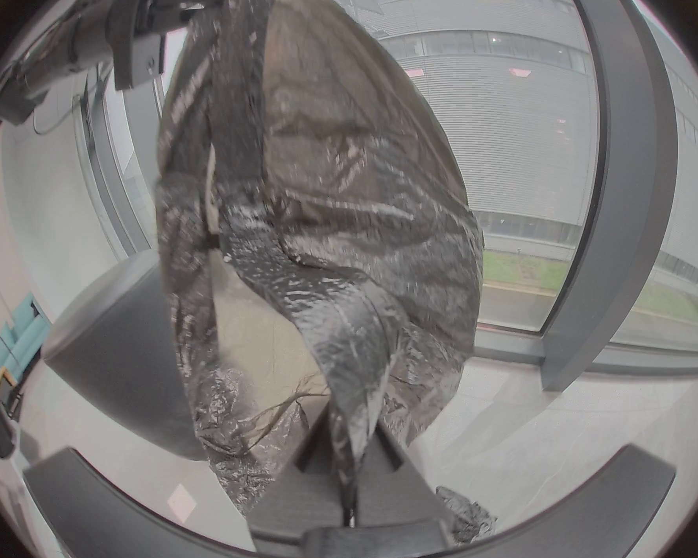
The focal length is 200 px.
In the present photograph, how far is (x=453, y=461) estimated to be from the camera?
0.976ft

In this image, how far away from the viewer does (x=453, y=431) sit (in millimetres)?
350

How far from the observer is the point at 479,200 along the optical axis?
0.390 m

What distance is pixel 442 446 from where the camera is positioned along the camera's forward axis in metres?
0.331

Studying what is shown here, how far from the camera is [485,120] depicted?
297 mm

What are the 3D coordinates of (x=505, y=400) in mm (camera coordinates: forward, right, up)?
(368, 382, -289)

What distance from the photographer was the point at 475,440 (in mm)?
320

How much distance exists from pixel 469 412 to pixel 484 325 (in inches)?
9.80

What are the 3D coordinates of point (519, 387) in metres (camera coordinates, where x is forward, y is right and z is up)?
(0.382, 0.437, -0.269)

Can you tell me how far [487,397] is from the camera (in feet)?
1.277

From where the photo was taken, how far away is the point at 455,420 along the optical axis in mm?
370

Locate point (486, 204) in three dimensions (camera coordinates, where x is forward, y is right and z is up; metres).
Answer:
(0.382, 0.299, 0.164)

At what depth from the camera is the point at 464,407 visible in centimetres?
38.7
